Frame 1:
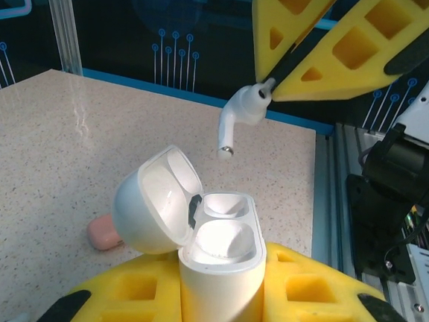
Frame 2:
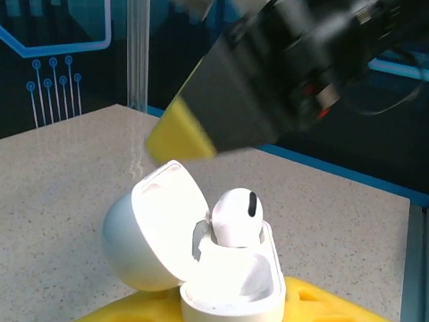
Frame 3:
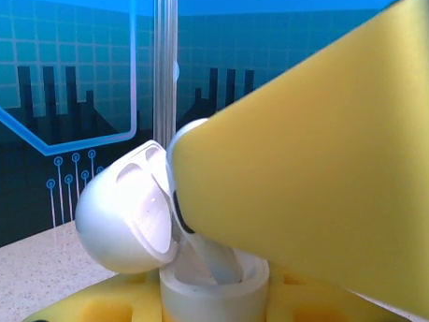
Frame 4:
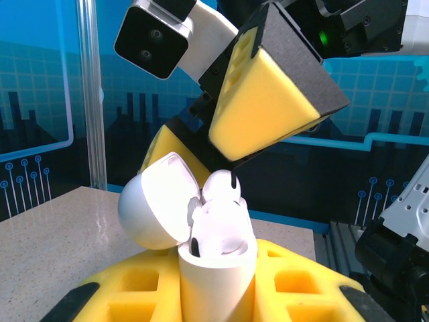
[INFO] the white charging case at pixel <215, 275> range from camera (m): 0.060
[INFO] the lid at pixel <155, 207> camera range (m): 0.061
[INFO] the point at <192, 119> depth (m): 0.741
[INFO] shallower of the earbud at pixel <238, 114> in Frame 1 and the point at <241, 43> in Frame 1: earbud at pixel <238, 114> in Frame 1
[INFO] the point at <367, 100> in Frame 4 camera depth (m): 0.598
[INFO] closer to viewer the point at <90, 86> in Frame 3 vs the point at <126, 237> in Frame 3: point at <126, 237> in Frame 3
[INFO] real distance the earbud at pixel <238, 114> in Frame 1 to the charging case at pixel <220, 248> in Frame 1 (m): 0.052
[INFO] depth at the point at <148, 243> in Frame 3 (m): 0.062
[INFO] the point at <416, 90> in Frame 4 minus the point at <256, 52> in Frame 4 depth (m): 0.474
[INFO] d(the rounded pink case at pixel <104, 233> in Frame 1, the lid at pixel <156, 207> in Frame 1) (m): 0.312
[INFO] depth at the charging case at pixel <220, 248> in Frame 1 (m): 0.075
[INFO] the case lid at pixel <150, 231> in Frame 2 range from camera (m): 0.061
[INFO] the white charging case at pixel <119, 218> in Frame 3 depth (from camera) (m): 0.060
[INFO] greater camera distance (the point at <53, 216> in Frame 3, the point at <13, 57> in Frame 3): point at <53, 216> in Frame 3
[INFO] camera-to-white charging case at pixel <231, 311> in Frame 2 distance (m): 0.060
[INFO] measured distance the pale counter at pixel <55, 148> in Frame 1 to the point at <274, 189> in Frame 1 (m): 0.377
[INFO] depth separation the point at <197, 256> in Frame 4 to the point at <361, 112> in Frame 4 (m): 0.542
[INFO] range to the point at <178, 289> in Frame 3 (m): 0.063
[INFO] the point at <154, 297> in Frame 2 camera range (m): 0.075
